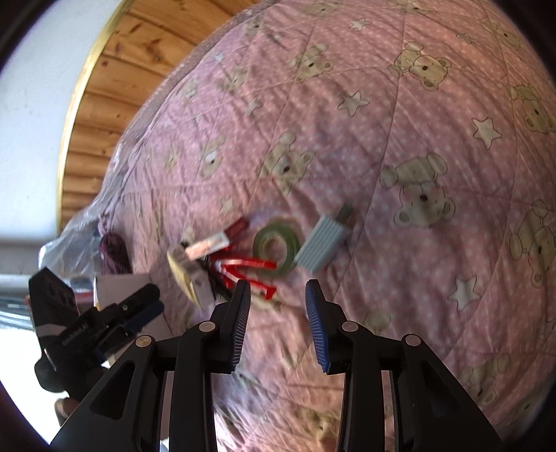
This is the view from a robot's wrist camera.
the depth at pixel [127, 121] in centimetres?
It's 37 centimeters away.
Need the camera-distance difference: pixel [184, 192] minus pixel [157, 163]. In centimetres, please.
Just about -7 centimeters.
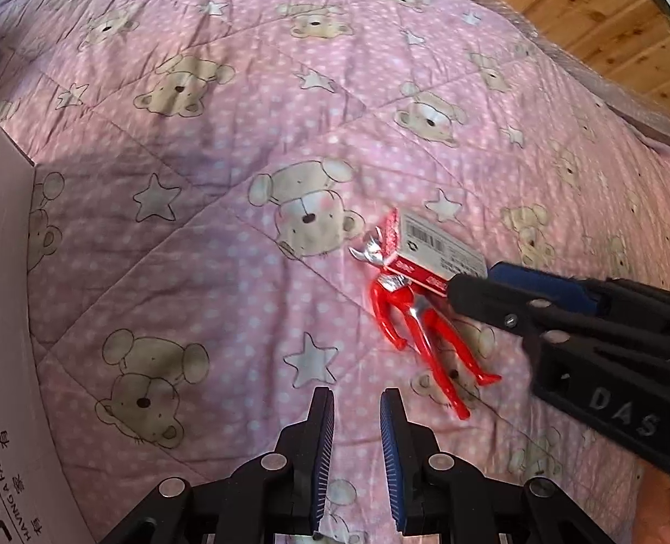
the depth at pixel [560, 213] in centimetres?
It's 25 centimeters away.
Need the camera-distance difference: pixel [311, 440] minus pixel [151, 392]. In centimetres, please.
Just about -6 centimeters.
